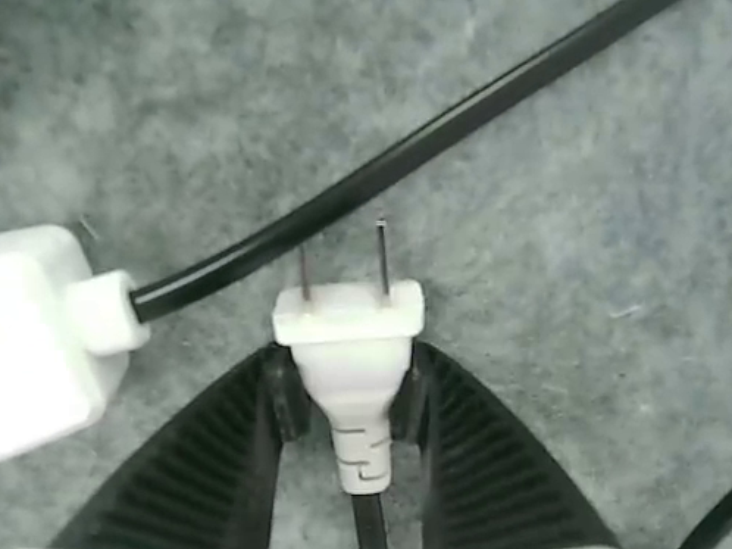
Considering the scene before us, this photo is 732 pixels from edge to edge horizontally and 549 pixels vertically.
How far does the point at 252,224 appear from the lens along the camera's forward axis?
4.30 inches

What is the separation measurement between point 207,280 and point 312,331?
0.018 metres

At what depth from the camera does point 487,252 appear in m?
0.114

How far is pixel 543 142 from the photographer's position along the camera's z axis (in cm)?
10.8

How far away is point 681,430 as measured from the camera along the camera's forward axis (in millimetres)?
130

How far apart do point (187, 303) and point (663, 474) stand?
0.324 ft

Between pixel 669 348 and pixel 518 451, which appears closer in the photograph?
pixel 518 451

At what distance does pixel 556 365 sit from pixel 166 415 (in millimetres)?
71

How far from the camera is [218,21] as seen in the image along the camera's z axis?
9.8cm

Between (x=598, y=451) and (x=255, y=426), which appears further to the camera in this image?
(x=598, y=451)

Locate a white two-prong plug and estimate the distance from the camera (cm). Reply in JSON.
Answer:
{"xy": [347, 327], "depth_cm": 10.6}

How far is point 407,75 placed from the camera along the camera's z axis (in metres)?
0.102

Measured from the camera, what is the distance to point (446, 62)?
0.335 feet

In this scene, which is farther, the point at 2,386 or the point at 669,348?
the point at 669,348

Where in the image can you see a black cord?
(524, 84)

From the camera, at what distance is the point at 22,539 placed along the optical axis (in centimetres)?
12.6

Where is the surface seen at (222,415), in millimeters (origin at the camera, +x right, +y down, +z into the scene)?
(-22, 22, 103)

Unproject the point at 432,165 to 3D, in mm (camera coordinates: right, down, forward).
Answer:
(11, -18, 108)

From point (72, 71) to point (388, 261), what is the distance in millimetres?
55
